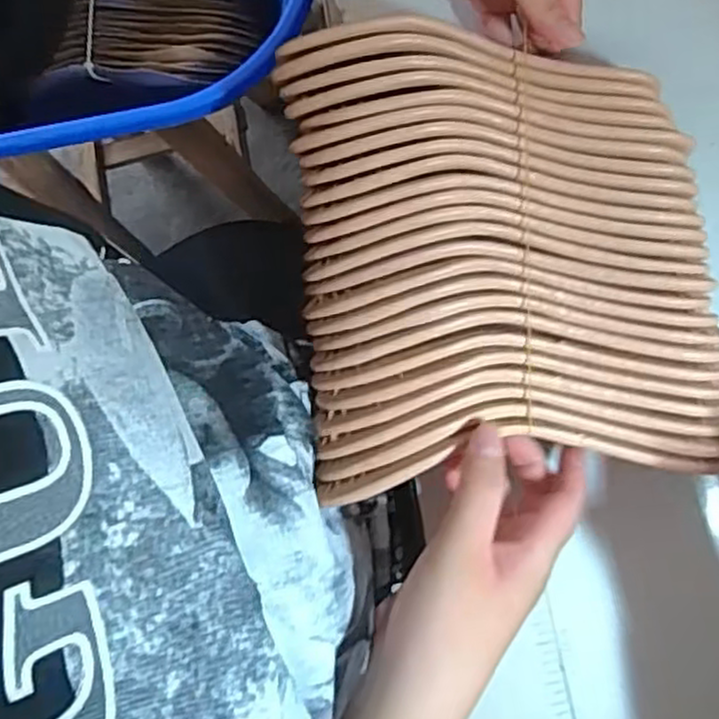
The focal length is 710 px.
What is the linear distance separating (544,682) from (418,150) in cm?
30.2

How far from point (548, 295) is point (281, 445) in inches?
6.27

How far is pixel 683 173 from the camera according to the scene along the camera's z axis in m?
0.372

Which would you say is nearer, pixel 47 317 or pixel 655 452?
pixel 47 317

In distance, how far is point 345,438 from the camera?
385 mm

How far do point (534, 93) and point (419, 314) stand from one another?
14.8 centimetres

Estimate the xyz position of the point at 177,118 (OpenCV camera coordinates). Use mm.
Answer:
(-124, -175, 493)

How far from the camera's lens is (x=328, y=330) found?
0.394m

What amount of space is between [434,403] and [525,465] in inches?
2.94

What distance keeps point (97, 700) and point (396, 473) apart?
16.6 cm

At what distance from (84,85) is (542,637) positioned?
52.4 centimetres

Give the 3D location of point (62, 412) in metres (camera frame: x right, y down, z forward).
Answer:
(-0.085, 0.011, 0.228)

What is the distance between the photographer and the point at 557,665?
0.423 m

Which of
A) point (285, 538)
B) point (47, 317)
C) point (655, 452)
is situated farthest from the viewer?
point (655, 452)

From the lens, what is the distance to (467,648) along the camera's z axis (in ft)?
1.062

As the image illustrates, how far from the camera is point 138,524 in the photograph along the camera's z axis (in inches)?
9.66

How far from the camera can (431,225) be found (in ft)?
1.234

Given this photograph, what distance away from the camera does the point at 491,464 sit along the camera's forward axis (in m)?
0.345

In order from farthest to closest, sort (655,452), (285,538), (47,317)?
(655,452)
(285,538)
(47,317)

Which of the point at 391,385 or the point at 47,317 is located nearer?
the point at 47,317

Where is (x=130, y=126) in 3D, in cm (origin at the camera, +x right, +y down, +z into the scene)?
(-15.7, -17.0, 49.8)

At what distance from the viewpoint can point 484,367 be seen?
0.370 metres
